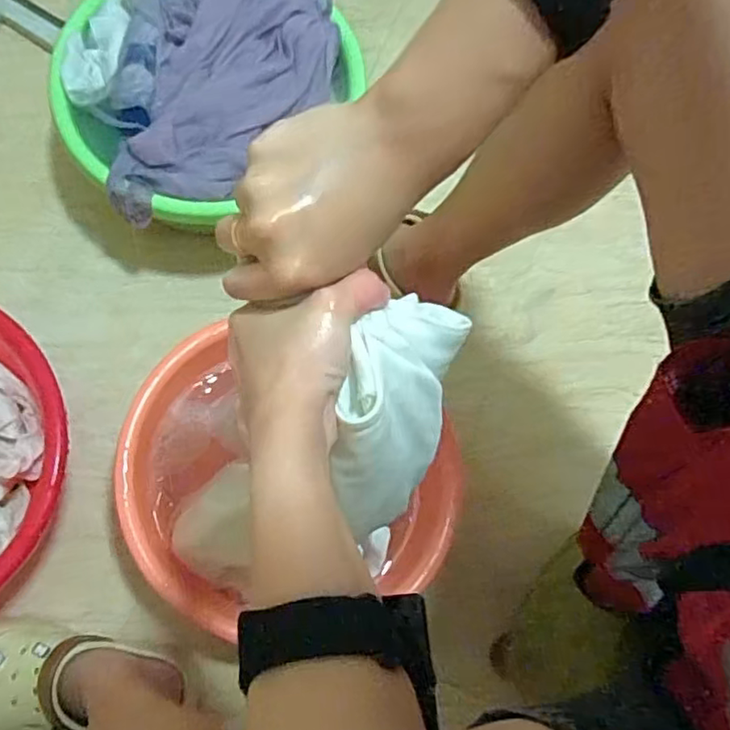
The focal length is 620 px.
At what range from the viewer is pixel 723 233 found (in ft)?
4.403

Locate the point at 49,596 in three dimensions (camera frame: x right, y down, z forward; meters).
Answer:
(-0.353, 0.259, 0.627)

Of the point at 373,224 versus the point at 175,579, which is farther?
the point at 175,579

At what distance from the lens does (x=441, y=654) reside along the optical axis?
69.8 cm

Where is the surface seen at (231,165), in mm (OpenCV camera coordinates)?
(-154, -218, 701)

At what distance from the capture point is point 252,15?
75.6 centimetres

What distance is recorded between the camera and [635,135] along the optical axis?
1.286 m

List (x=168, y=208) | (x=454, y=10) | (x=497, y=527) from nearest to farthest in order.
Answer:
(x=454, y=10)
(x=168, y=208)
(x=497, y=527)

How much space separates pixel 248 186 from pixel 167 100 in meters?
0.507

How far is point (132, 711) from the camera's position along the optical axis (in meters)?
0.533

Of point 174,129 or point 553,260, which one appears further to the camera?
point 553,260

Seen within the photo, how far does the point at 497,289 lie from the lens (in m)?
0.870

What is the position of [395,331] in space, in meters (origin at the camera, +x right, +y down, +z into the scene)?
(0.013, -0.016, 0.340)

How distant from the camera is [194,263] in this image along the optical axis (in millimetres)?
808

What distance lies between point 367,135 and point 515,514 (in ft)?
1.919

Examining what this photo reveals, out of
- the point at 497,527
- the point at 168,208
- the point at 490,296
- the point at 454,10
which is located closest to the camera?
the point at 454,10

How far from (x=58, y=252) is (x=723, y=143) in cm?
117.1

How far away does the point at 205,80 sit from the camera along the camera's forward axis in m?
0.731

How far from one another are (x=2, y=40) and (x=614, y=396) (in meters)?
0.964

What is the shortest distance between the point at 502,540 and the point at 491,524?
2.1 cm

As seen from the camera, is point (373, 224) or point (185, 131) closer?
point (373, 224)

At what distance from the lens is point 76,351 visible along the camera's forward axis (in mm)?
743

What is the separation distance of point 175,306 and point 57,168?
0.849ft
